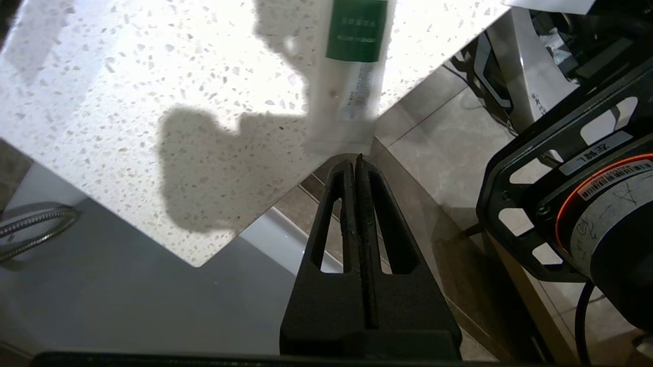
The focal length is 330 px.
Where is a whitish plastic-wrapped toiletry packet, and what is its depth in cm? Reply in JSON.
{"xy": [357, 21], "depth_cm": 15.4}
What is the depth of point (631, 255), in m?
0.17
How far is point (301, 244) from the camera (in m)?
0.56
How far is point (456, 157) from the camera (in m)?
1.21
